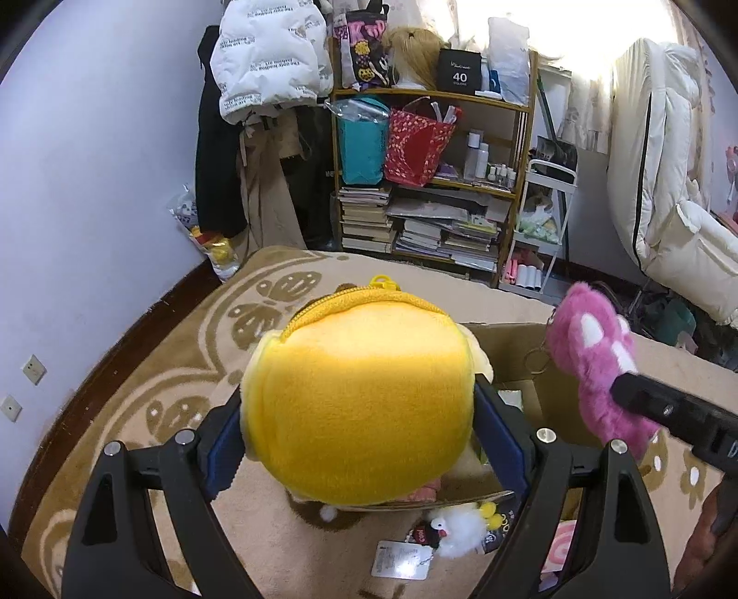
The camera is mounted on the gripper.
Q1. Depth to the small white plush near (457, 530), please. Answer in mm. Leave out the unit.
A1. 162

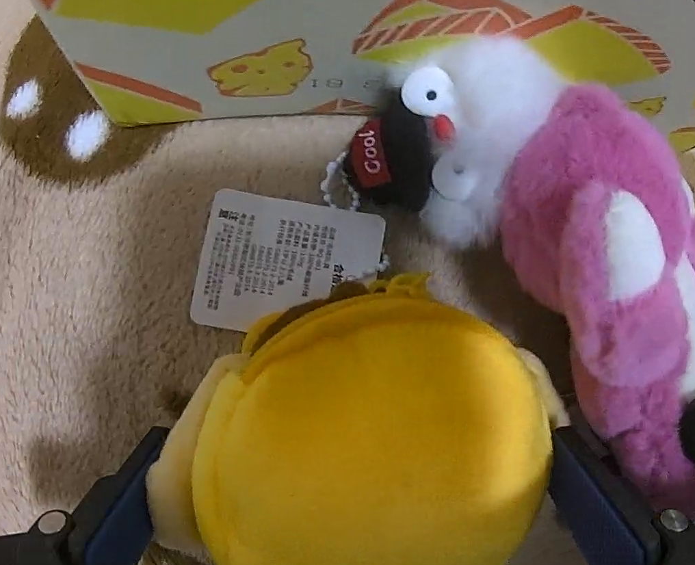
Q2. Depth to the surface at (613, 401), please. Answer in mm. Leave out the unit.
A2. 68

